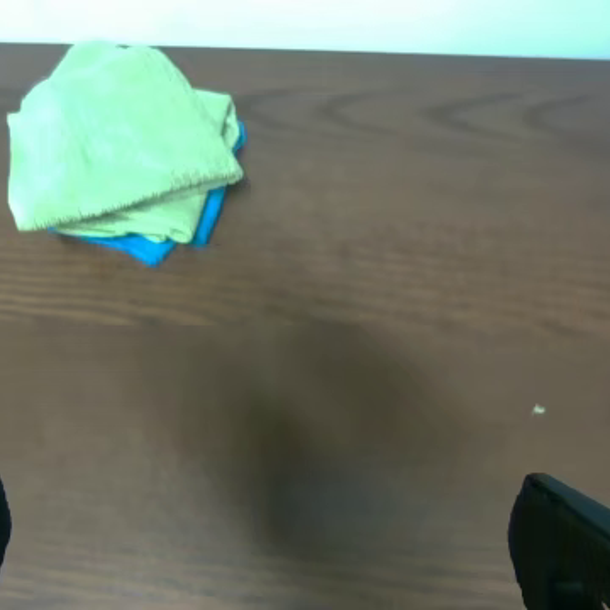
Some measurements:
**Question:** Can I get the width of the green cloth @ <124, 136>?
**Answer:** 16.5 cm.

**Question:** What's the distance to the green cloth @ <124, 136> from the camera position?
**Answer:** 40.7 cm.

